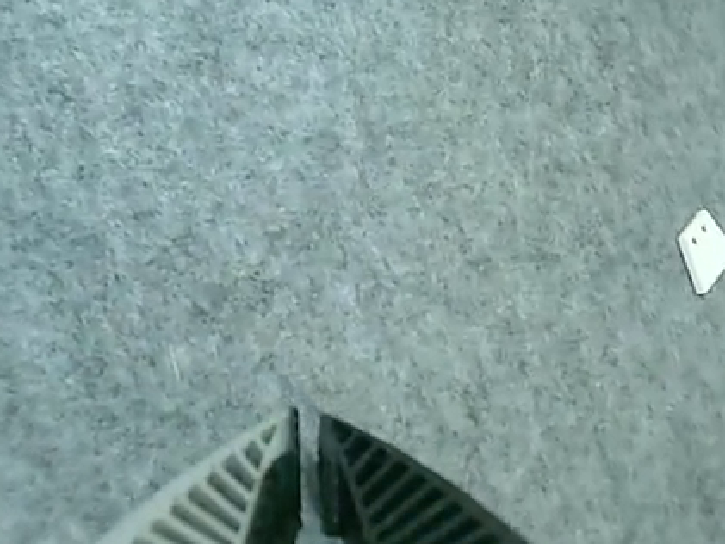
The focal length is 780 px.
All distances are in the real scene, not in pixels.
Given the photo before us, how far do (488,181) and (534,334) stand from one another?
0.046m

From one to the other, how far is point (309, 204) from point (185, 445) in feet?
0.211

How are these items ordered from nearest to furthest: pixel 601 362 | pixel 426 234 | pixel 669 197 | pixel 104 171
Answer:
pixel 104 171, pixel 426 234, pixel 601 362, pixel 669 197

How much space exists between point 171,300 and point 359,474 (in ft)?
0.247

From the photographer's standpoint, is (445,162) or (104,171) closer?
(104,171)

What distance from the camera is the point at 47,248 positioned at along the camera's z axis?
0.162 meters

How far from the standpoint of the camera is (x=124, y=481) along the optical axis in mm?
160

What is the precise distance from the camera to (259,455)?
0.381 feet

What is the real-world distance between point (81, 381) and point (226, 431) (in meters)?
0.032

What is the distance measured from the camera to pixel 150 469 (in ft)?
0.533

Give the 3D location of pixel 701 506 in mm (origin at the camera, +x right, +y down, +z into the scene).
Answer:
(105, 73, 240)

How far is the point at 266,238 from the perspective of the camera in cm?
18.6

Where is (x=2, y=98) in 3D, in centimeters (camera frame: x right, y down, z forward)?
(-7.4, -3.6, 16.4)

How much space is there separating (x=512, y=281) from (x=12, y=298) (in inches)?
5.10

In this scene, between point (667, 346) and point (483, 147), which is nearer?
point (483, 147)

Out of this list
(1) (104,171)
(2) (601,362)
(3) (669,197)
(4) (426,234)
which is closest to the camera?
(1) (104,171)

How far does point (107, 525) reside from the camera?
157mm

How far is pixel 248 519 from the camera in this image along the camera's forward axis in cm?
10.1

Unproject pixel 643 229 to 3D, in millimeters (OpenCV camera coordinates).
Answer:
(91, -14, 254)

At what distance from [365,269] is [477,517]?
104mm

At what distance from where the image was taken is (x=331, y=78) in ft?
0.667

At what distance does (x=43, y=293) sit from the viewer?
16.0cm
